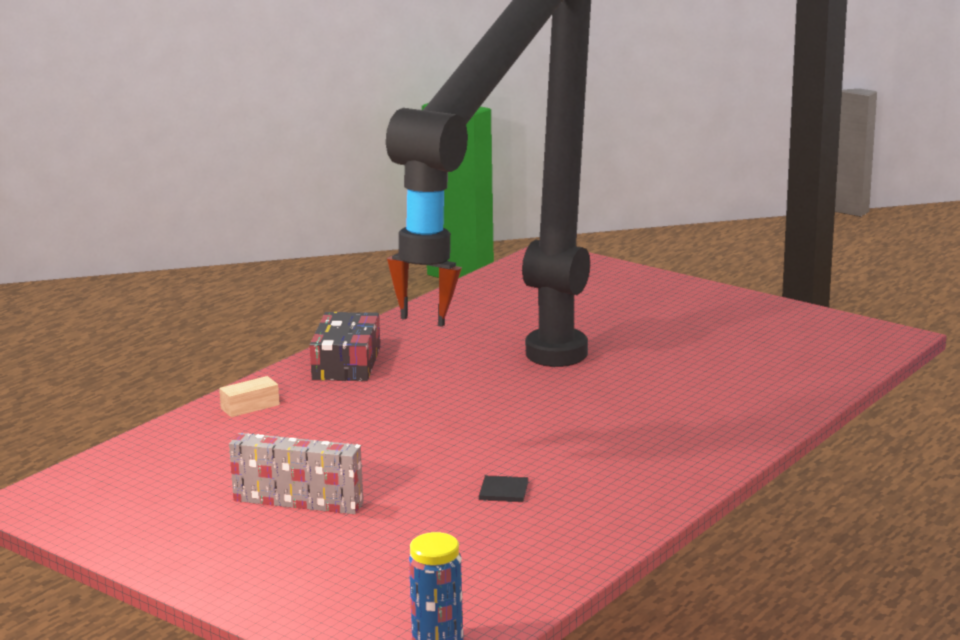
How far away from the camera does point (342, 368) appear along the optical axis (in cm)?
295.1

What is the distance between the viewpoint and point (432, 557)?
211.2 cm

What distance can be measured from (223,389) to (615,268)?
3.064ft

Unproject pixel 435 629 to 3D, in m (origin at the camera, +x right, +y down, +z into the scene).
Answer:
(-0.054, 0.379, 2.147)

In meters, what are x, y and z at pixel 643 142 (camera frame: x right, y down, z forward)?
(0.509, -0.553, 5.461)

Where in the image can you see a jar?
(436, 588)

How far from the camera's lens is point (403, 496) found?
101.00 inches

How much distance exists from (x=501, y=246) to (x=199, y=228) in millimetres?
925

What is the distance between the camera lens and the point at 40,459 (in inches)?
161.31

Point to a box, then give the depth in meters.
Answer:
(296, 473), 2.515 meters

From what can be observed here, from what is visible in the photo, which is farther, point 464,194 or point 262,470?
point 464,194

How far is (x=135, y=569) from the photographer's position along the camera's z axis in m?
2.382

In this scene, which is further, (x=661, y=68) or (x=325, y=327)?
(x=661, y=68)

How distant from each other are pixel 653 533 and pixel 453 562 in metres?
0.421

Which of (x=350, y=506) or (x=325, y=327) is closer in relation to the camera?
(x=350, y=506)

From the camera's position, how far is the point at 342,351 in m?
2.939

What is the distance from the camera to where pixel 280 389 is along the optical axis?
9.620 ft

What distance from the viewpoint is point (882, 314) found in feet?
15.887

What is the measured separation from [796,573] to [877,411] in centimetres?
83.4
